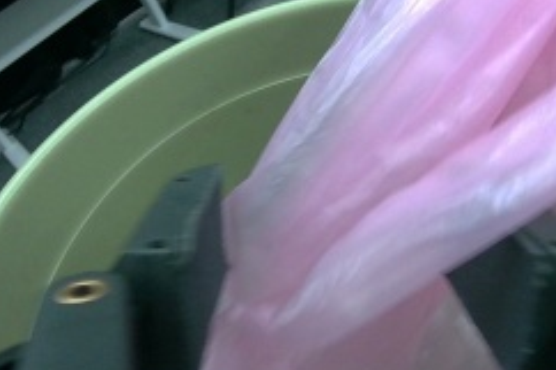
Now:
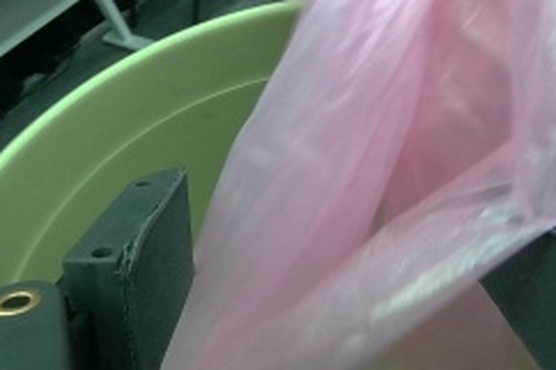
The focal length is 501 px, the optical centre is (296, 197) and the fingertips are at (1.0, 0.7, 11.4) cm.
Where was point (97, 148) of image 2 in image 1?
[137, 142]
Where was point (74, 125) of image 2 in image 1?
[114, 118]
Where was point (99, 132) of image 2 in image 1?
[139, 126]
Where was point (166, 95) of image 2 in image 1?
[207, 88]
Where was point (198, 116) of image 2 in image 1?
[238, 111]
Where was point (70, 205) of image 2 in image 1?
[109, 199]
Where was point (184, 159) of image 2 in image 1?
[222, 156]
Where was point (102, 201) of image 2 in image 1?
[141, 195]
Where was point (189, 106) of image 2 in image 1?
[229, 101]
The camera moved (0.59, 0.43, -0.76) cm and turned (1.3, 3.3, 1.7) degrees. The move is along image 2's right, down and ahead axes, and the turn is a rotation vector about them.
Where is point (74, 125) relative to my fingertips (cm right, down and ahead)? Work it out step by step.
Same point in image 1: (114, 118)
Lens distortion: small
Without the rotation = (114, 118) rotated by (-1.3, -3.3, -1.7) degrees = (79, 134)
Parallax in y = 134 - 125 = 9 px, too small to triangulate
Depth: about 20.5 cm
Right of the camera = (x - centre x) * depth / focal length = (74 - 296) * 20.5 / 501 = -9.1 cm
Down from the camera = (y - centre y) * depth / focal length = (125 - 197) * 20.5 / 501 = -2.9 cm
Offset = (right, down, depth) - fingertips = (-9.1, -2.9, 20.5) - (1.0, 0.7, 11.4) = (-10.1, -3.6, 9.1) cm
Between the fingers? no
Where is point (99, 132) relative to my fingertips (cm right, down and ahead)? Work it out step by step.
Same point in image 1: (139, 126)
Lens distortion: small
Without the rotation = (139, 126) rotated by (-1.3, -3.3, -1.7) degrees = (105, 141)
Parallax in y = 141 - 132 = 9 px, too small to triangulate
Depth: about 21.3 cm
Right of the camera = (x - centre x) * depth / focal length = (99 - 296) * 21.3 / 501 = -8.4 cm
Down from the camera = (y - centre y) * depth / focal length = (132 - 197) * 21.3 / 501 = -2.8 cm
Offset = (right, down, depth) - fingertips = (-8.4, -2.8, 21.3) - (1.0, 0.7, 11.4) = (-9.4, -3.5, 9.9) cm
Between the fingers? no
